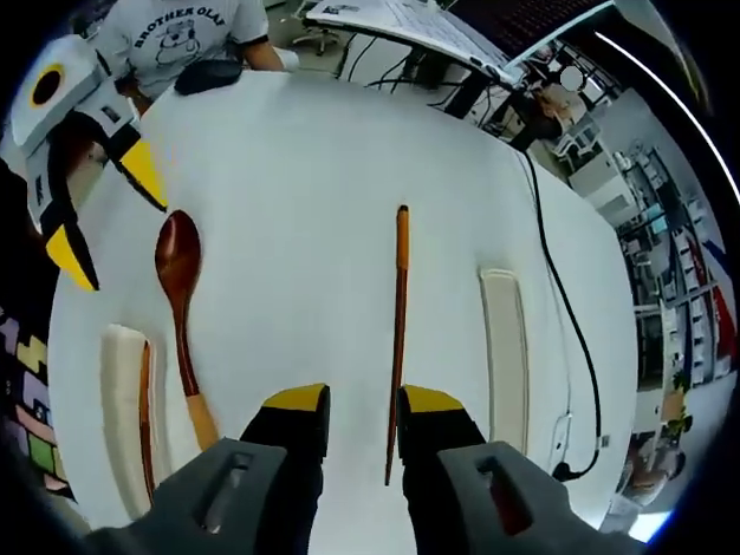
- Distance from camera: which is greater, the spot at pixel [495, 261] or the spot at pixel [393, 243]?
= spot at pixel [495, 261]
- From where this photo was taken, how far away is the spot at pixel [521, 256] in centimeters? Number only.
= 25.8
- Estimate the camera's range to the spot at pixel [389, 174]. Report lengths in centimeters. Number only.
= 23.0
- Depth of the spot at pixel [570, 294] from the viewer in centimeters? Number only.
= 27.8
- How far into the scene is the spot at pixel [460, 230], counting from the camera in centimeters? Number only.
= 23.5
- Is the separation between the spot at pixel [175, 305] and the camera under 6 cm? Return a boolean.
= False
